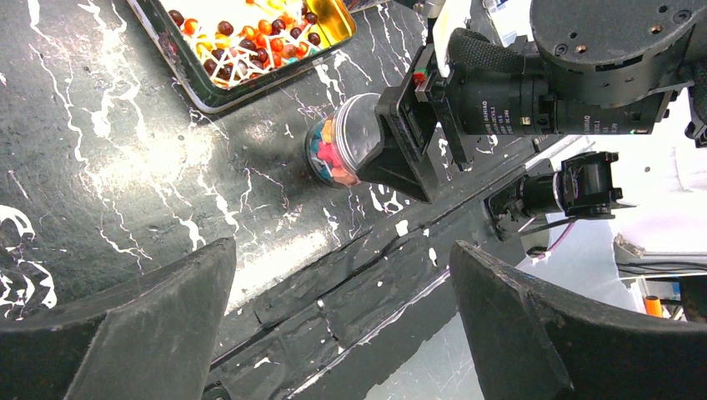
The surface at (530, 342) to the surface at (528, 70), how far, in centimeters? Straight line: 17.8 centimeters.
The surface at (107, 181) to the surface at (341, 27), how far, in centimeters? Straight line: 26.5 centimeters.
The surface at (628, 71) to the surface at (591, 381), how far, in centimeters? Straight line: 13.1 centimeters.
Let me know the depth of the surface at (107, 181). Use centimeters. About 27.8 centimeters from the camera.
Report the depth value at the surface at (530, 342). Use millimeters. The depth is 85 millimeters.
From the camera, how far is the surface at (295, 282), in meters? Its depth is about 0.357 meters.
